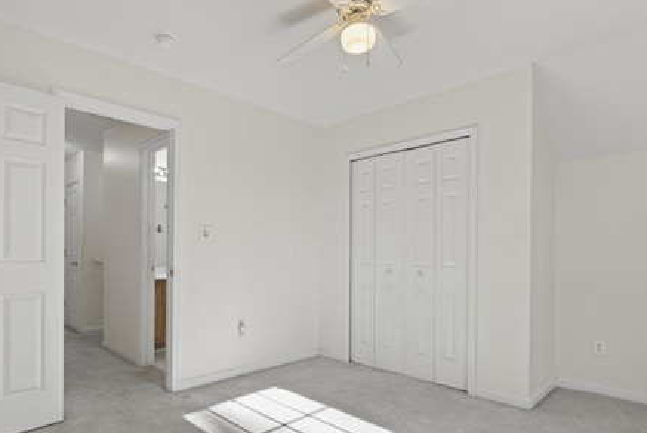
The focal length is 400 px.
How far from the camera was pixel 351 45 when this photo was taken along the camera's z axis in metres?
2.33

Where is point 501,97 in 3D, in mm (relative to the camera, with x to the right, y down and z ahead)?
(1392, -922, 3350)

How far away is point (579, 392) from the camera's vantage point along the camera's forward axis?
345 centimetres

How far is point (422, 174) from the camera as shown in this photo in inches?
150

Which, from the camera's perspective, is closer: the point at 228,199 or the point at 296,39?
the point at 296,39

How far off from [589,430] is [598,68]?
2500 millimetres

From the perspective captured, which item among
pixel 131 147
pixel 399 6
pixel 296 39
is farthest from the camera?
pixel 131 147

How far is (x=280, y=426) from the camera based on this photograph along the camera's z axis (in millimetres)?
2545

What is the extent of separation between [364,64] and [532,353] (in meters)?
2.60

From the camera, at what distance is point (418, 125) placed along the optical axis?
3.84 metres

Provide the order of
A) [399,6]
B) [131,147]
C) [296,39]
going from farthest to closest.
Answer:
[131,147] > [296,39] > [399,6]

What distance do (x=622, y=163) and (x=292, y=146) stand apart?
2977 millimetres

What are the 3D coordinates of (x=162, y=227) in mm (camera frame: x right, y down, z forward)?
(-2163, 163, 5189)

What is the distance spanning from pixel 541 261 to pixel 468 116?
1.35m

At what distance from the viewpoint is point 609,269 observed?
11.5 ft

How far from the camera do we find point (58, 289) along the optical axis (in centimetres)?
253

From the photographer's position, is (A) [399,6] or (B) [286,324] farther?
(B) [286,324]

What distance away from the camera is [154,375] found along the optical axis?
11.6 feet

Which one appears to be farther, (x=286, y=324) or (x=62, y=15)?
(x=286, y=324)

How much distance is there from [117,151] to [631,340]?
5.37m

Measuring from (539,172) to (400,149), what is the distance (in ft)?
3.95

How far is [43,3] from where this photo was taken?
2398 millimetres

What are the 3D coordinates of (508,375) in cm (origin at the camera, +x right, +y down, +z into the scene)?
(144, 126, 310)
